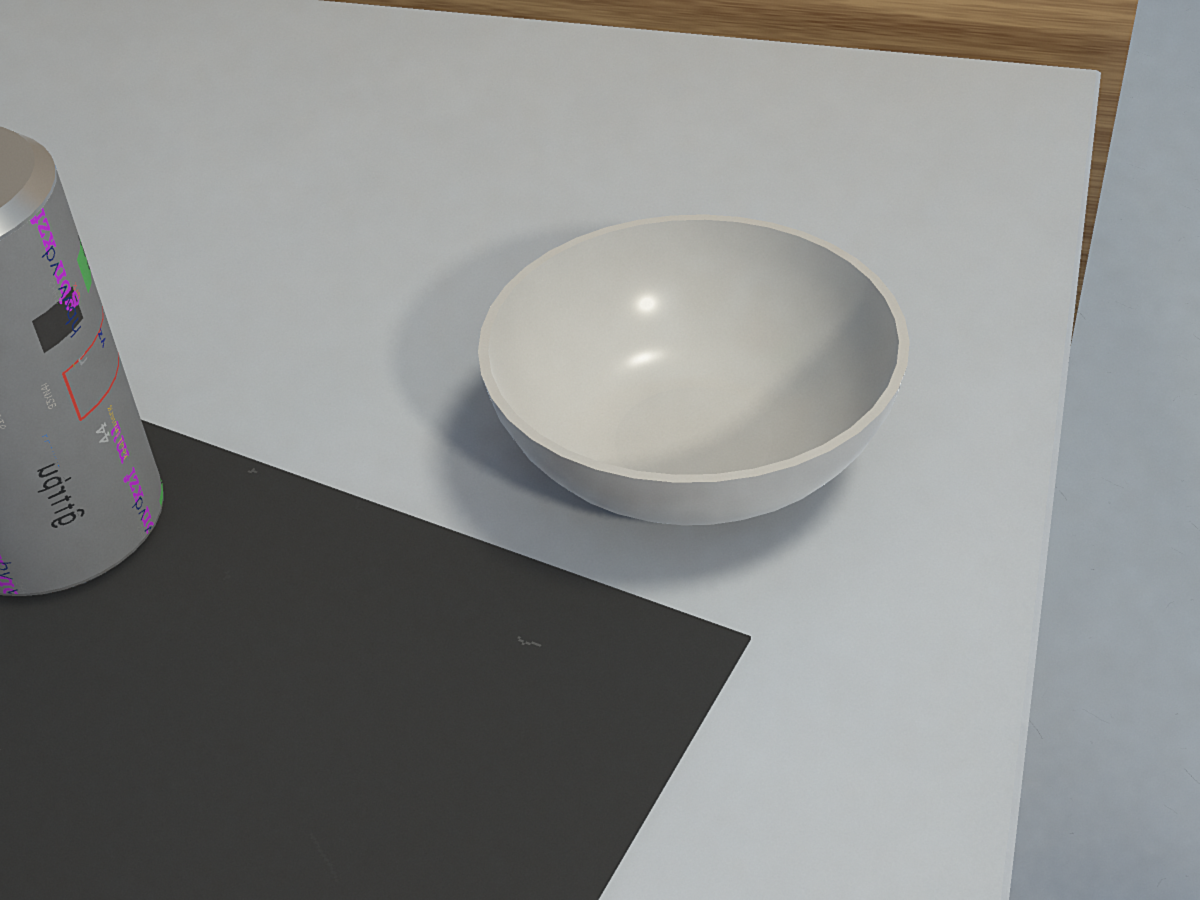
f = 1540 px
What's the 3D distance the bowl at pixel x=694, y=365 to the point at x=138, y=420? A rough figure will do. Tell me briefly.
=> The distance of the bowl at pixel x=694, y=365 from the point at x=138, y=420 is about 18 centimeters.
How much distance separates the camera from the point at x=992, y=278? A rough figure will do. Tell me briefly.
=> The point at x=992, y=278 is at a depth of 54 centimeters.
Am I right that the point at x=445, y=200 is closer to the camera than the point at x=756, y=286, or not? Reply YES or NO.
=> NO
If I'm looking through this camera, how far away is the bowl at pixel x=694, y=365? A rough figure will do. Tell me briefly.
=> The camera sees the bowl at pixel x=694, y=365 at a depth of 50 centimeters.
